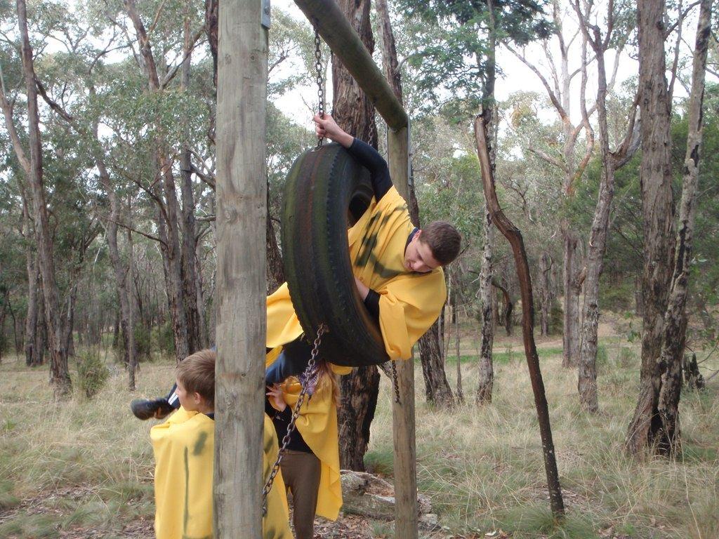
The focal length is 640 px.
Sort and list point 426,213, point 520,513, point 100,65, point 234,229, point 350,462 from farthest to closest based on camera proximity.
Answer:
point 100,65 → point 426,213 → point 350,462 → point 520,513 → point 234,229

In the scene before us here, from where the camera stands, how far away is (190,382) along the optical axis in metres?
2.26

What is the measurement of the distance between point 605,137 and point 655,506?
697 centimetres

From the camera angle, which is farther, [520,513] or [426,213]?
[426,213]

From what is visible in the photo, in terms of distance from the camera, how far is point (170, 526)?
2.23 metres

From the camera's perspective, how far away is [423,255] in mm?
2510

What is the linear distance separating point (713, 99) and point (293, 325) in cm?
2527

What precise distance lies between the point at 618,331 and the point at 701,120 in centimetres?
1097

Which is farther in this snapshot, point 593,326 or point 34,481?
point 593,326

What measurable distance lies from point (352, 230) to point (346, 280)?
0.69 m

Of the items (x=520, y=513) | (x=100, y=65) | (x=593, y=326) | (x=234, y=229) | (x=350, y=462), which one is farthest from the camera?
(x=100, y=65)

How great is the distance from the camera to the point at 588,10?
13.5 metres

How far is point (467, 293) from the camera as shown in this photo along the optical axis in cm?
2866

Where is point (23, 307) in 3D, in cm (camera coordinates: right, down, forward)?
(-1566, 178, 3002)

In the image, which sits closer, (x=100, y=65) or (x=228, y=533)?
(x=228, y=533)

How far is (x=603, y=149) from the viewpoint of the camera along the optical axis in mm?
9859

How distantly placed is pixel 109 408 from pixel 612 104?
21824 millimetres

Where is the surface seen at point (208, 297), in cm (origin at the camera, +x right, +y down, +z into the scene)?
(-692, 128, 2961)

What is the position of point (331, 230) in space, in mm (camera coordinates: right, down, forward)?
(-99, -139, 2291)

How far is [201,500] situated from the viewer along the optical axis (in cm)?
224

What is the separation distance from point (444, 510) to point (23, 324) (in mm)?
32951

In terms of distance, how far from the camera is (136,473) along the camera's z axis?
5.38 meters

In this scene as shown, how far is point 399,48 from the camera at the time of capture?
64.0 feet
